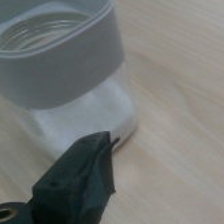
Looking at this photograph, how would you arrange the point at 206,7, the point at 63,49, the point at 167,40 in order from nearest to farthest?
the point at 63,49, the point at 167,40, the point at 206,7

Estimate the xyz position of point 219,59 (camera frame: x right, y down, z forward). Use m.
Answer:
(0.104, -0.052, 0.278)

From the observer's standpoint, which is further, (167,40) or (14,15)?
(167,40)

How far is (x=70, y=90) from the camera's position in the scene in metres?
0.170

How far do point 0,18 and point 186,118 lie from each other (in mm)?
143

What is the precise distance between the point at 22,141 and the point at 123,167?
0.285 ft

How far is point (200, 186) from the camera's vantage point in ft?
0.637

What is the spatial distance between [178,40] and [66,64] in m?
0.183

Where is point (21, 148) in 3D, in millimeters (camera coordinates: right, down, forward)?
(-68, 29, 249)

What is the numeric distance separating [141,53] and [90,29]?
0.153 meters

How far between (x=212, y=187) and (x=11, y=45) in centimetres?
15.6

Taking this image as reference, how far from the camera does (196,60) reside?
0.926 feet

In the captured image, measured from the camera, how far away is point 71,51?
0.516 feet

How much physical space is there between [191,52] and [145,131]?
108 mm

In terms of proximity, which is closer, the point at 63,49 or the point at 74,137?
the point at 63,49

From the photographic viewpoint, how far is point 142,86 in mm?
271

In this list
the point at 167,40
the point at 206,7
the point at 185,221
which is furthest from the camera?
the point at 206,7

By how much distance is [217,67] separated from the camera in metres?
0.271

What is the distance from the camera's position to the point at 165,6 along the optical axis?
359 millimetres

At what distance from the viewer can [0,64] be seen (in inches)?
6.26

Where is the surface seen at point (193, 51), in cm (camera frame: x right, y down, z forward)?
(8.2, -6.2, 29.4)

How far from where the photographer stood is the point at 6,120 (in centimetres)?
27.4

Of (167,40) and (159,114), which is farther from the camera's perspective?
(167,40)
